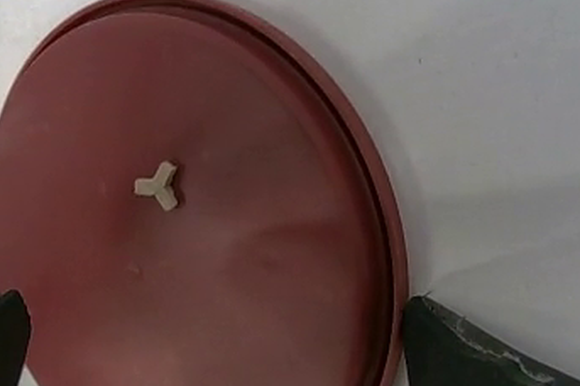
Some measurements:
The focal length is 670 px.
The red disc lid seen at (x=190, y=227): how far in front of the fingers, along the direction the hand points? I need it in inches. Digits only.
1.0
